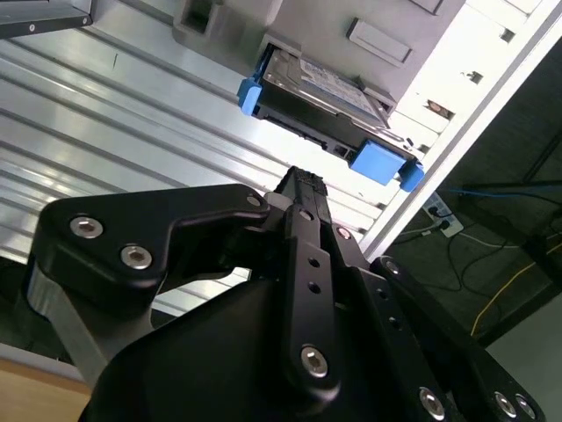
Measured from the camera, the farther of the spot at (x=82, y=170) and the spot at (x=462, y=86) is the spot at (x=82, y=170).
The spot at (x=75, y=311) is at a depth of 66 millimetres.
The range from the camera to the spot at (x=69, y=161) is 392 millimetres.
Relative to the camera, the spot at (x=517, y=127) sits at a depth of 1146 millimetres.
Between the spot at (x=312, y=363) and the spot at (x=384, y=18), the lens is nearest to the spot at (x=312, y=363).
